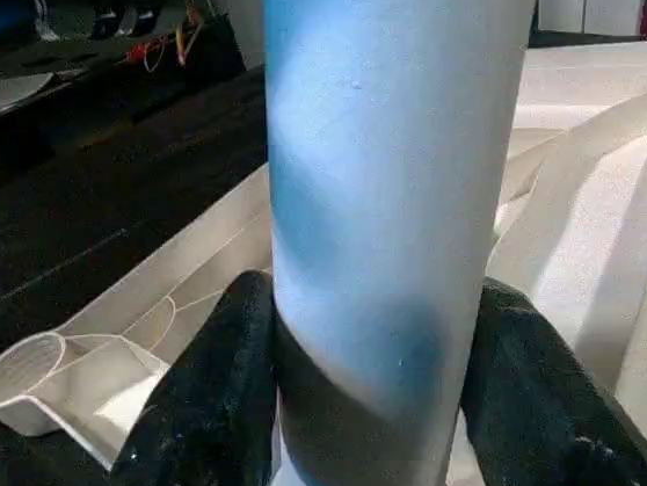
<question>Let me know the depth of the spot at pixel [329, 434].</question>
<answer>3.3 inches</answer>
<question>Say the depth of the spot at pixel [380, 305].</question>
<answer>2.8 inches</answer>
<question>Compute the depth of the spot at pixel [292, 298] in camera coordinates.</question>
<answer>3.1 inches</answer>
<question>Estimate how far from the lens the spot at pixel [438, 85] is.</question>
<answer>2.4 inches</answer>
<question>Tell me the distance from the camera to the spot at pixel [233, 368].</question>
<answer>2.7 inches</answer>
